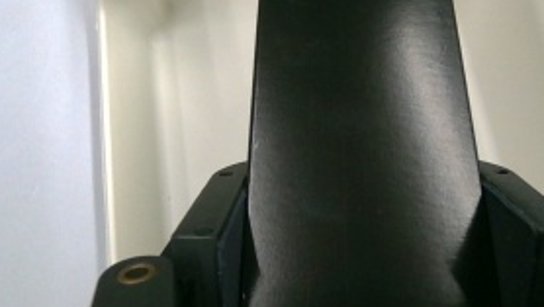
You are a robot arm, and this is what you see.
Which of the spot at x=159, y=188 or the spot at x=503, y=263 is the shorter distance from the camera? the spot at x=503, y=263
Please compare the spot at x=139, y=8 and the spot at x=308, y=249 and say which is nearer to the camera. the spot at x=308, y=249
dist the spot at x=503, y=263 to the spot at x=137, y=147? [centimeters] 17.9cm
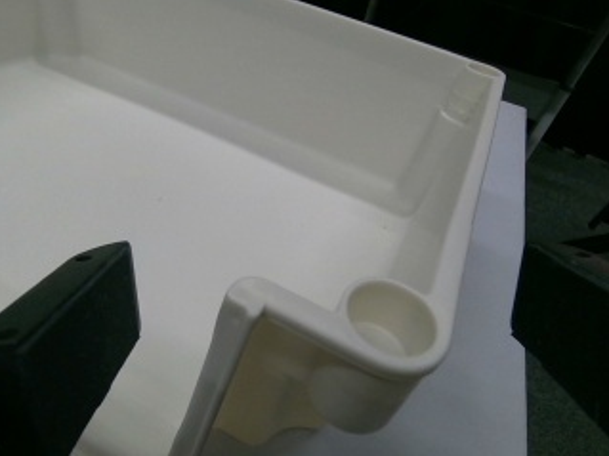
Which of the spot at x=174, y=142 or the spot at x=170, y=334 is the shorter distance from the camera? the spot at x=170, y=334
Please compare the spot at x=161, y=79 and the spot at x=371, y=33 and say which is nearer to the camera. the spot at x=371, y=33
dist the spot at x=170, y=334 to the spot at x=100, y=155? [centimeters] 12.1cm
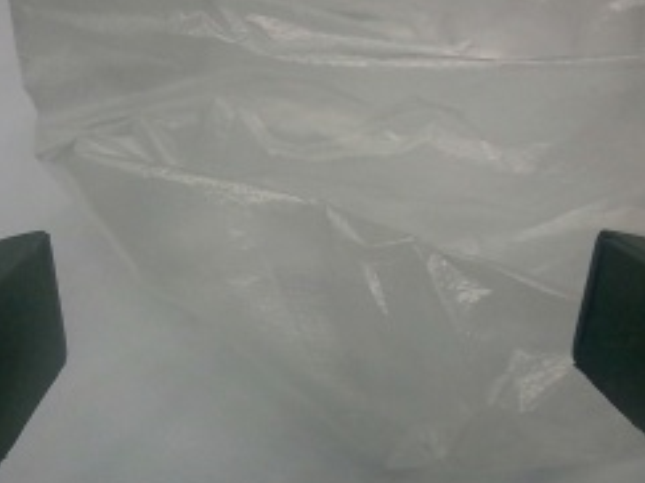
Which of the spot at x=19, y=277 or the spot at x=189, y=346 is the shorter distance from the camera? the spot at x=19, y=277
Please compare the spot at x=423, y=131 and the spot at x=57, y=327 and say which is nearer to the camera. the spot at x=57, y=327
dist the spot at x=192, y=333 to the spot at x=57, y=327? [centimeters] 6.1cm
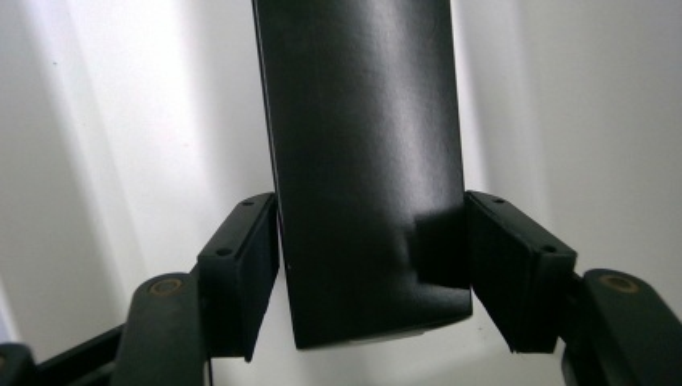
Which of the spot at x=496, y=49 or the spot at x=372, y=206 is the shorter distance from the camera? the spot at x=372, y=206
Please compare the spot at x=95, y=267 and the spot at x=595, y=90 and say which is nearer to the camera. the spot at x=95, y=267
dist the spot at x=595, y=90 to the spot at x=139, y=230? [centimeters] 20.7cm
